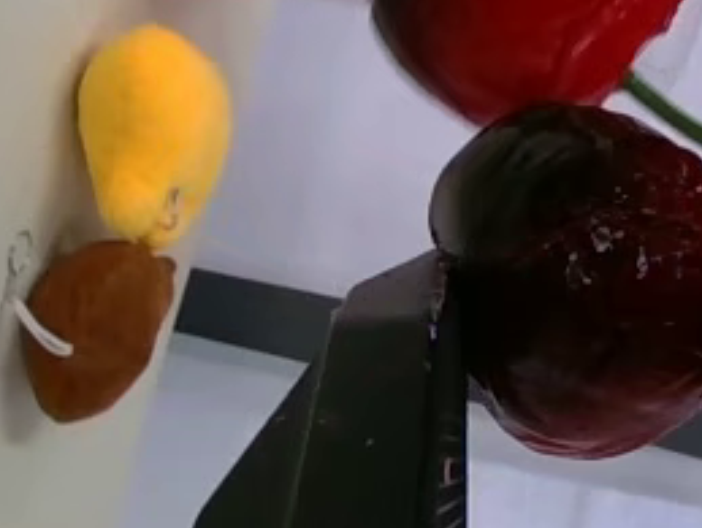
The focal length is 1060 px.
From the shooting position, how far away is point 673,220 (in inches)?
3.50

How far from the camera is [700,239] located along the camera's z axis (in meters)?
0.089

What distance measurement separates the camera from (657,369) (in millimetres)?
90

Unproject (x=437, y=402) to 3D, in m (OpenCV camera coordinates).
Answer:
(0.006, 0.009, 0.072)

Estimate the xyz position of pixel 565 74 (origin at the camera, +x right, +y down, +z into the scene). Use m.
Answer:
(0.021, -0.019, 0.102)

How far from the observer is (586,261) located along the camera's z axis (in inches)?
3.47

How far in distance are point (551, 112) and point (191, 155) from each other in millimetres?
374

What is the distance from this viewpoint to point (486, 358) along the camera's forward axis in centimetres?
9.6

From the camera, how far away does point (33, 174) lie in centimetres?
43.2

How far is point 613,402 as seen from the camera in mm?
92

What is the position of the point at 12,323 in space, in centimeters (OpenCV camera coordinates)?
(-13.3, 2.3, 44.6)

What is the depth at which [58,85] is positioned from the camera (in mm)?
436

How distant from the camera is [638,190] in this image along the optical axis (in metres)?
0.090
